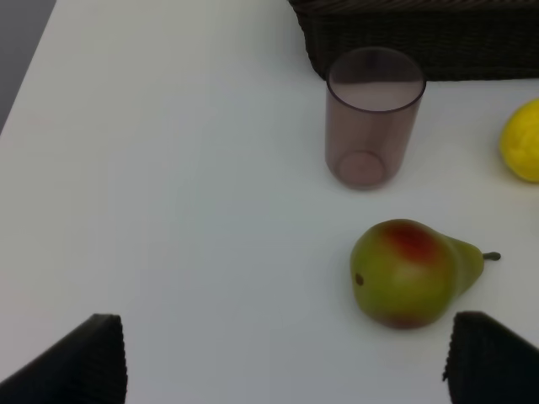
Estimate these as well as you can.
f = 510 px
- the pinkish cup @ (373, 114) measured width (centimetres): 6
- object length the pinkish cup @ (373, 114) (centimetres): 10
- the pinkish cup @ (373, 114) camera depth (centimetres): 30
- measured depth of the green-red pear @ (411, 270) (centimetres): 28
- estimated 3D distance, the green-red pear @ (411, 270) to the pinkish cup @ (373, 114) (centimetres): 9
